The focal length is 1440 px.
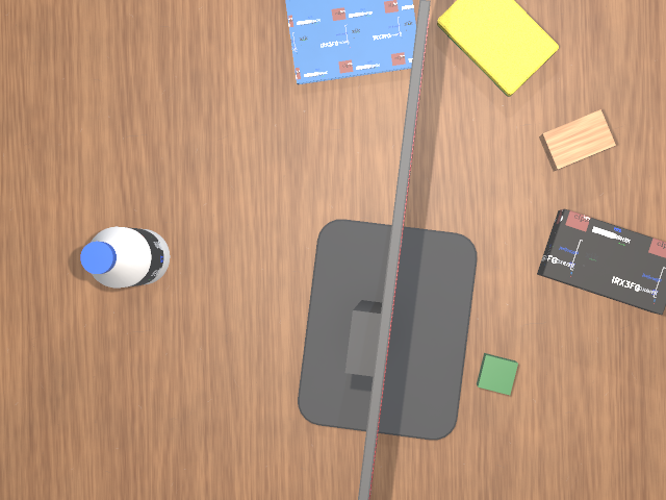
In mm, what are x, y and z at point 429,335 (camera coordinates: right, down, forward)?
(101, 90, 1521)

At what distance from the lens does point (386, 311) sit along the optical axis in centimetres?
105.7

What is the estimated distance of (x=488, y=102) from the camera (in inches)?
60.18

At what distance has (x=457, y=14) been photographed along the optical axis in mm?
1503

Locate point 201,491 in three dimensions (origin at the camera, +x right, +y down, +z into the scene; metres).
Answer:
(-0.141, 0.258, 1.543)

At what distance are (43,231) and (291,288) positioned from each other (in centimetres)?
27.6

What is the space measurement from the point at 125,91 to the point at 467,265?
0.411 m

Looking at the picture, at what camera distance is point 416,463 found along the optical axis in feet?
5.025

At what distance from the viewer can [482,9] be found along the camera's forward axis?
1.502 m

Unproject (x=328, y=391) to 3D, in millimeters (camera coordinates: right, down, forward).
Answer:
(-5, 149, 1526)

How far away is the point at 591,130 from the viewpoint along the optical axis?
1.480m

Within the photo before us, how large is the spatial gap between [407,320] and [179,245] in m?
0.256

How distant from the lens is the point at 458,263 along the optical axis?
1520 mm

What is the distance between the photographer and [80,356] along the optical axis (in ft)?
5.082

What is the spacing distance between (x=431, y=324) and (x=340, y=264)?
0.376 ft

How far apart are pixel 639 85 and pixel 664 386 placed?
1.040 feet

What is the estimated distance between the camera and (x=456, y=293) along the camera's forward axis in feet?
4.986

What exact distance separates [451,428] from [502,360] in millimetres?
93
